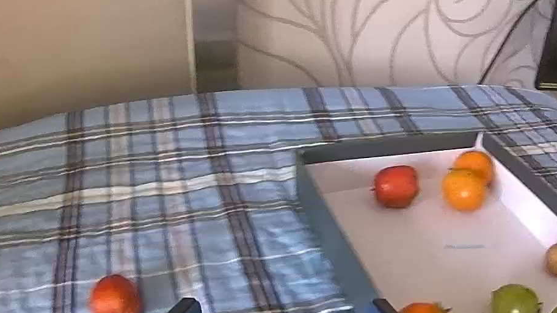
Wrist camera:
Q: If I stand where the camera is, which way do I move my hand to go from the green fruit at x=515, y=302 to the red fruit at x=396, y=184, right or left?
A: left
Q: If the image were spun half a turn in its own plane, would the red fruit at x=396, y=184 lie to the right or left of the green fruit at x=515, y=302?
A: right
